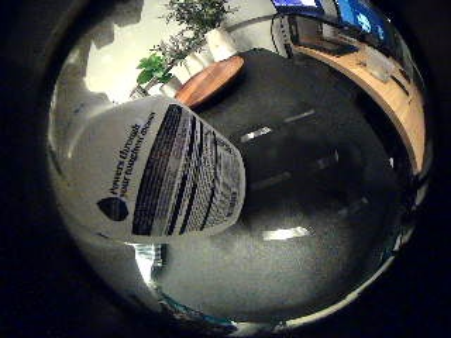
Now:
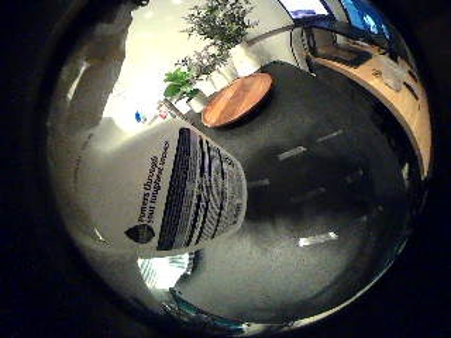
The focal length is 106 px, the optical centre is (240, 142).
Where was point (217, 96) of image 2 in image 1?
[190, 80]
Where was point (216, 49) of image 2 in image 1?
[192, 34]
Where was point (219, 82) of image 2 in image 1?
[193, 67]
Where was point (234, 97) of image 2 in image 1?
[206, 79]
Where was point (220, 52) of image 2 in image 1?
[196, 36]
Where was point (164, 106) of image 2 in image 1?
[136, 93]
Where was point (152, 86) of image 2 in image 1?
[126, 75]
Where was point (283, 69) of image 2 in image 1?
[260, 54]
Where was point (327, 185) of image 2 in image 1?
[296, 167]
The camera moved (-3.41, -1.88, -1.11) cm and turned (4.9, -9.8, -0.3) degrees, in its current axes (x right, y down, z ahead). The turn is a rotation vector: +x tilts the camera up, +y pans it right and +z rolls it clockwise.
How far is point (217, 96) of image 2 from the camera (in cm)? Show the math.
Match in image 1: (190, 80)
Lens distortion: too large to triangulate
Depth ≈ 40.8 cm
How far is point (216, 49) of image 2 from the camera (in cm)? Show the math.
Match in image 1: (192, 34)
Lens distortion: too large to triangulate
Depth ≈ 31.6 cm
